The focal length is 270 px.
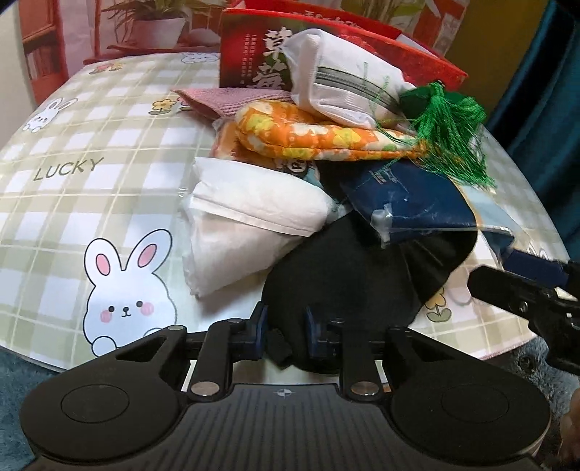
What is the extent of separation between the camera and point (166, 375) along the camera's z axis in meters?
0.07

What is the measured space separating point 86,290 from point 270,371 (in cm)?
13.4

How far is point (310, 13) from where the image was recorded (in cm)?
34.0

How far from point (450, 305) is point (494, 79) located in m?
0.78

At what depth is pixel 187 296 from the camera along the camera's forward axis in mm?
162

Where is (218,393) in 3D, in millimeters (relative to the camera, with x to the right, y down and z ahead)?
(-17, 36, 59)

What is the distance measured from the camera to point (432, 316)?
18.4 cm

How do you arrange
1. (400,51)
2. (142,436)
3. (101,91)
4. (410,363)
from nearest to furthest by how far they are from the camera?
(142,436)
(410,363)
(400,51)
(101,91)

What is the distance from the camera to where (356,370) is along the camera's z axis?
6.9cm

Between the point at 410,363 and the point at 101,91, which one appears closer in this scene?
the point at 410,363

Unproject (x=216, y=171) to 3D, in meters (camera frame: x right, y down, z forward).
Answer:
(-0.035, -0.037, 0.128)

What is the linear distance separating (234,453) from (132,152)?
26.9 centimetres

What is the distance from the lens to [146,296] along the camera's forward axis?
6.17 inches

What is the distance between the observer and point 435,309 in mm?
188

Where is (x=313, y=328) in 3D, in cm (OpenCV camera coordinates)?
(1.0, 3.3, 10.8)

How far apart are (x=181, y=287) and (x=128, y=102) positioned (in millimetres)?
284

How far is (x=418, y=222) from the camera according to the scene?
0.13 meters

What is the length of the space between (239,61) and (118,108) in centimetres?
17.1

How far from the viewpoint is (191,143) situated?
0.25 meters

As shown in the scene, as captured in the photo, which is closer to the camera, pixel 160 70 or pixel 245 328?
pixel 245 328

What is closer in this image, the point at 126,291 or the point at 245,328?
the point at 245,328

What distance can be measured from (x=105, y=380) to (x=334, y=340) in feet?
0.26

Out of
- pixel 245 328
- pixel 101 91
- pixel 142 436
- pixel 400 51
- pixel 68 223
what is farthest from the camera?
pixel 101 91
